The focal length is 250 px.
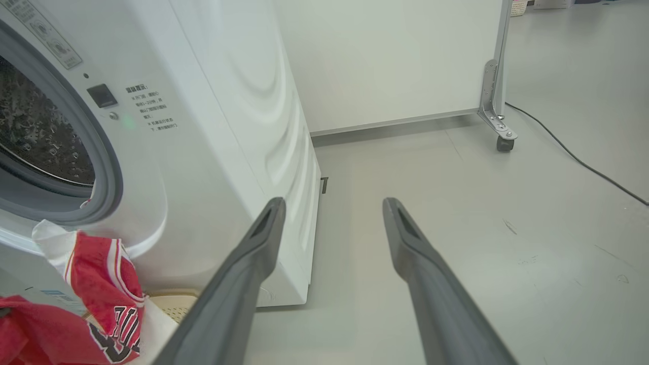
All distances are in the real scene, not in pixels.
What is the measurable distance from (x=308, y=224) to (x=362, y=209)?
0.625ft

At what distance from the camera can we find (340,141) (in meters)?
1.01

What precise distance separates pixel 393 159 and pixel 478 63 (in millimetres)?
378

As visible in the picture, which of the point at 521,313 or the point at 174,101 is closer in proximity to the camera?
the point at 174,101

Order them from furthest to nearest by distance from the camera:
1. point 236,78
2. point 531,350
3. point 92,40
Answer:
1. point 531,350
2. point 236,78
3. point 92,40

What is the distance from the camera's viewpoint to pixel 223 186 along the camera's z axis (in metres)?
0.29

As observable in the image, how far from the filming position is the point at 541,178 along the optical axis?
630 millimetres

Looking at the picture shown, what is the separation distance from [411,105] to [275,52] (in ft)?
1.67

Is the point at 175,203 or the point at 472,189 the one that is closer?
the point at 175,203

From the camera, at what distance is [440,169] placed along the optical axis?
749 mm

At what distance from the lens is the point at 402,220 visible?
0.10 metres

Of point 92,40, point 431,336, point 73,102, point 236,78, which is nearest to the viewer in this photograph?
point 431,336

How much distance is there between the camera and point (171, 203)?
307 mm

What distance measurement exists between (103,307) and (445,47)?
980 mm

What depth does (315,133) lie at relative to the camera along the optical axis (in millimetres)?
925

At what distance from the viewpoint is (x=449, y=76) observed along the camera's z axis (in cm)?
76.6

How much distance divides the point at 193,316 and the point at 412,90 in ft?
2.94

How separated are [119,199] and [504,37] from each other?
1.00 metres

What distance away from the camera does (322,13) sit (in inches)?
26.66

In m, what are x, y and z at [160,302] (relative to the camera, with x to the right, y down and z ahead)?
(-0.298, 0.187, 0.454)

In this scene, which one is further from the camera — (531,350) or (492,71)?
(492,71)

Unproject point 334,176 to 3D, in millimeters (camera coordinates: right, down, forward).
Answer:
(41, -87, 843)

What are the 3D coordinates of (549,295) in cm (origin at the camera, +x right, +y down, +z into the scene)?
(40.7, 16.7, 42.5)
